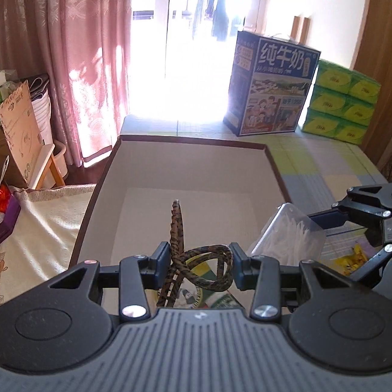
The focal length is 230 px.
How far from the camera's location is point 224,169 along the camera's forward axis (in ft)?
1.273

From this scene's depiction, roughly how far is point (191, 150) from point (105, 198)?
15.5cm

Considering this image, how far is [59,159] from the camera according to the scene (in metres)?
1.270

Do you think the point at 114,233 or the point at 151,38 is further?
the point at 151,38

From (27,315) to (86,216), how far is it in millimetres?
194

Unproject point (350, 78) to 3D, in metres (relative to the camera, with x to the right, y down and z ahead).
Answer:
(0.476, -0.361, 0.504)

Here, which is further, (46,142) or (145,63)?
(145,63)

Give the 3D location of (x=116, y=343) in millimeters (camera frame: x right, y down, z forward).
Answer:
(-21, 38, 47)

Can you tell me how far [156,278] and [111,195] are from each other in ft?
0.788

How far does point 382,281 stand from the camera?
88 millimetres

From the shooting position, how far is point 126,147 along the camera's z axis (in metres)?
0.348

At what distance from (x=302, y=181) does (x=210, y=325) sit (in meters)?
0.496

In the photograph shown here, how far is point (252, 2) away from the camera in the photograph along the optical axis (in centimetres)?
108.6

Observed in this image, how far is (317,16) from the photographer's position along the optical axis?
0.624 metres

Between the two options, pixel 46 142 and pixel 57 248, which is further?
pixel 46 142

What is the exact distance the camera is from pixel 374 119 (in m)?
0.729

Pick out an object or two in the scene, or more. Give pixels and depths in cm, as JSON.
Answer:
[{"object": "blue milk carton box", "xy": [271, 90], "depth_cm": 50.4}, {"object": "case", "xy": [290, 238], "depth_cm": 17.5}, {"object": "large brown-rimmed box", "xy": [193, 142], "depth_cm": 35.0}]

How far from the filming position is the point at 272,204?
318mm
